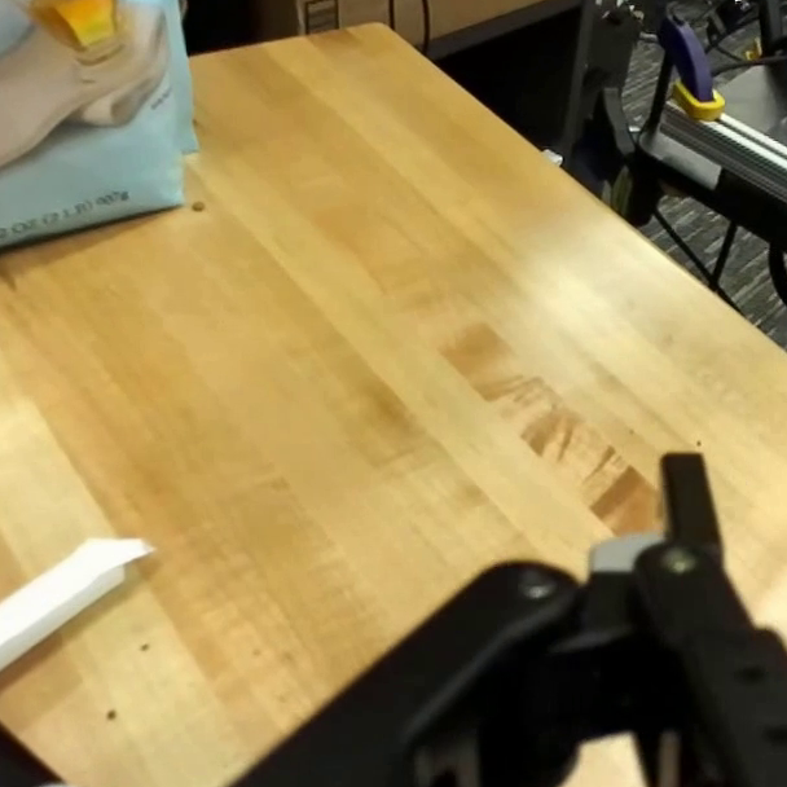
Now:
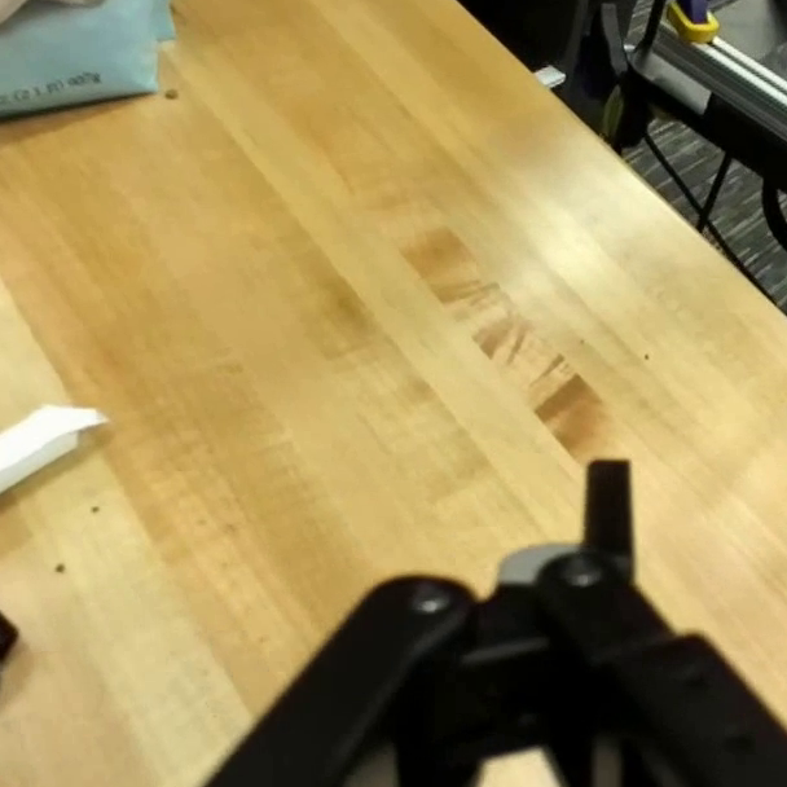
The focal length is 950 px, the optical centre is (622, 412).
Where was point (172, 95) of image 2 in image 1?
[199, 207]
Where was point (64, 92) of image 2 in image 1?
[92, 212]
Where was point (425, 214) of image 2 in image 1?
[460, 310]
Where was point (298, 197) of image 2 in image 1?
[331, 302]
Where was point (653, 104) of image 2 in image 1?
[662, 181]
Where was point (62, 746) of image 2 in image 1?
out of view
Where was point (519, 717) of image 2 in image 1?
on the gripper
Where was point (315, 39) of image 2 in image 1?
[336, 143]
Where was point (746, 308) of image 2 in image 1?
out of view
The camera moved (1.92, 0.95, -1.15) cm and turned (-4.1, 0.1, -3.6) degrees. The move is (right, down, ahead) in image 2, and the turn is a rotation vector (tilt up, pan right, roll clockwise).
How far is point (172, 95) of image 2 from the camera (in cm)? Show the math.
Match in image 1: (199, 207)
Lens distortion: small
Without the rotation = (199, 207) rotated by (4.1, -0.1, 3.6) degrees = (205, 107)
Parallax in x = 205 - 172 = 33 px
Pixels from centre = 205 - 622 = -417 px
Depth = (focal length * move right - pixels from centre * move ahead) / parallax = (950 * 1.92 - (-417) * (-1.15)) / 33 = (1824 - 479.55) / 33 = 1344.45 / 33 = 40.7 cm
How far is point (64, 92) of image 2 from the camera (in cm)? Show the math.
Match in image 1: (92, 212)
Lens distortion: small
Without the rotation = (92, 212) rotated by (4.1, -0.1, 3.6) degrees = (96, 106)
Parallax in x = 96 - 64 = 32 px
Pixels from centre = 96 - 622 = -526 px
Depth = (focal length * move right - pixels from centre * move ahead) / parallax = (950 * 1.92 - (-526) * (-1.15)) / 32 = (1824 - 604.9) / 32 = 1219.1 / 32 = 38.1 cm
